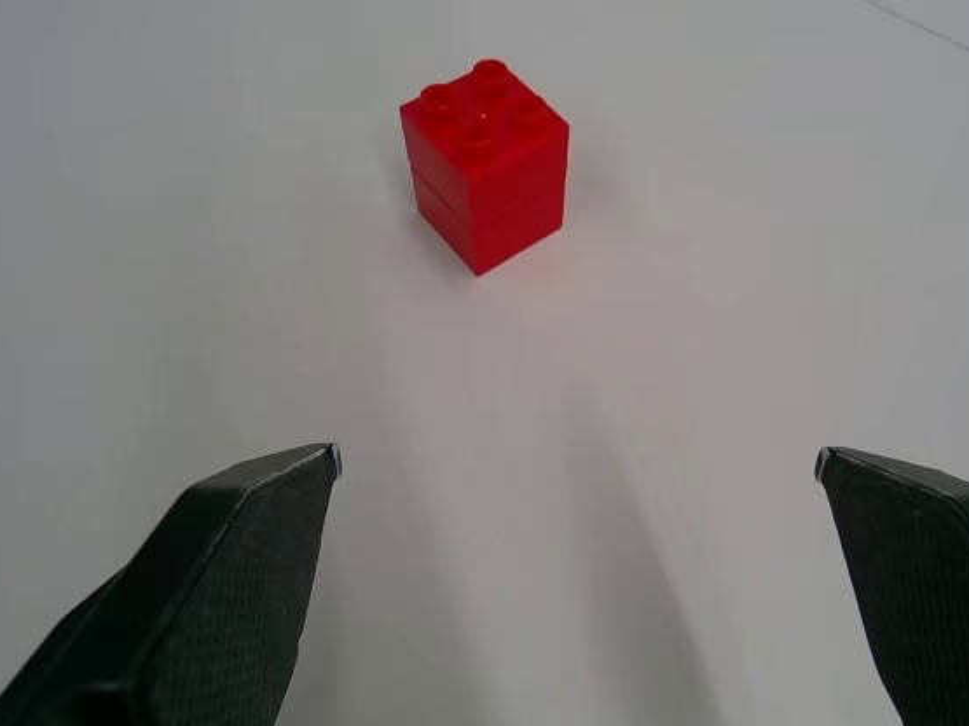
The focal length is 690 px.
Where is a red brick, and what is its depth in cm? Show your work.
Pixel: (486, 161)
Opposite edges: (444, 84), (536, 241)
Apparent size = sqrt((536 - 444)**2 + (241 - 84)**2) = 182 px
True size ~ 4.7 cm
Distance = focal length * true size / apparent size = 690 * 4.7 / 182 = 17.8 cm
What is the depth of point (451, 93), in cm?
17.1
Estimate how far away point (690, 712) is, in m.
0.14
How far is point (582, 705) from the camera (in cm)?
14.4
